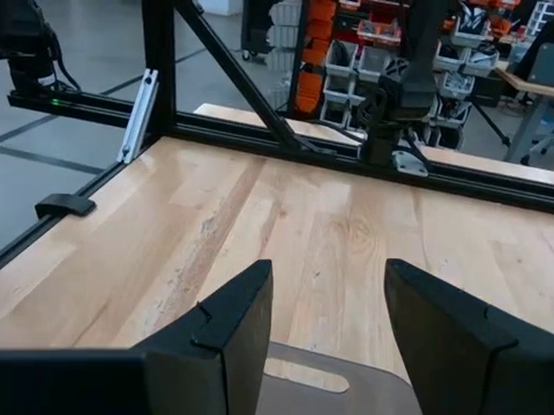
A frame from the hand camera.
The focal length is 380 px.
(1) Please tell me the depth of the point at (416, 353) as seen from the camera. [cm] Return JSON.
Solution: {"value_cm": 8.3}
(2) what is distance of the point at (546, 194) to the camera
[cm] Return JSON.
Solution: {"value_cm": 59.4}
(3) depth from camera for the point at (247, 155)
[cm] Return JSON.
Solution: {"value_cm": 61.6}
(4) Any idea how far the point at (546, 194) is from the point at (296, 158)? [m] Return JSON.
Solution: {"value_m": 0.419}
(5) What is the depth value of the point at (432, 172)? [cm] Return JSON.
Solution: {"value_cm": 59.9}
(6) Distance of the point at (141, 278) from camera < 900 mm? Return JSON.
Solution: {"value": true}
